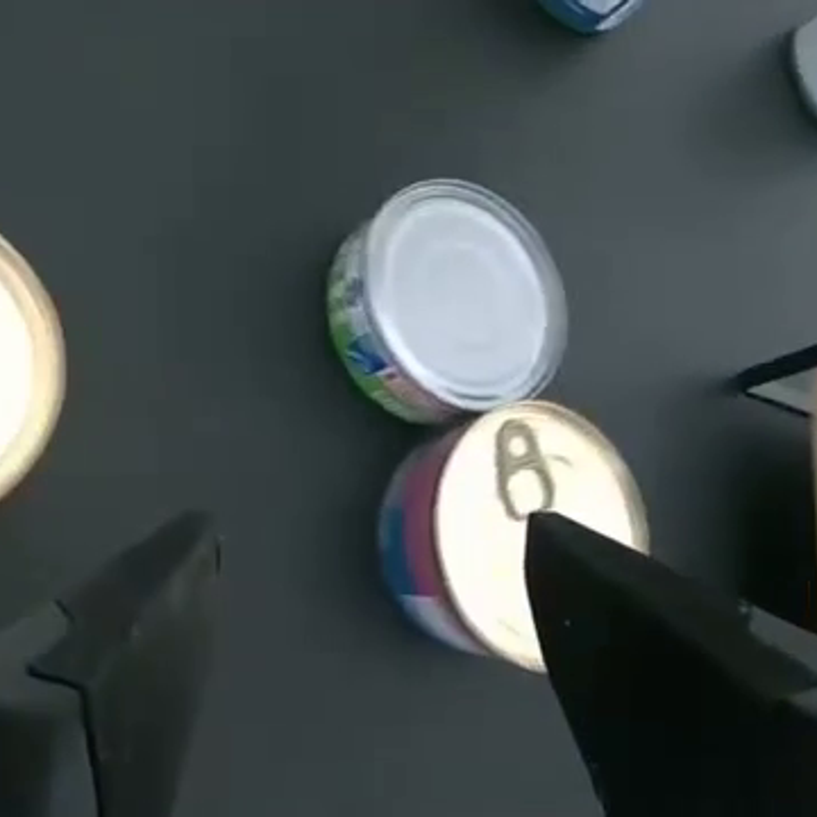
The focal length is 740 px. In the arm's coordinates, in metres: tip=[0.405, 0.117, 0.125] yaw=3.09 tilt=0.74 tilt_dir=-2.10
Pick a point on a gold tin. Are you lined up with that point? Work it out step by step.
Gold tin: at (532, 464)
Where the gripper would land if it went straight down: (180, 582)
Offset right in the image ~ 0.103 m
Offset up in the image ~ 0.037 m
Image right, in the arm's axes = (cos(yaw), sin(yaw)) = (cos(3.09), sin(3.09)) = (-0.999, 0.052)
Image up, in the arm's axes = (-sin(yaw), cos(yaw)) = (-0.052, -0.999)
Move = offset right * image right + offset up * image up = 0.103 * (-0.999, 0.052) + 0.037 * (-0.052, -0.999) = (-0.105, -0.032) m
Target = tip + move = (0.405, 0.117) + (-0.105, -0.032) = (0.300, 0.085) m
Distance to move = sqrt((-0.105)**2 + (-0.032)**2) = 0.110 m
Lined up (within 0.02 m)? 0.110 >= 0.02, so no
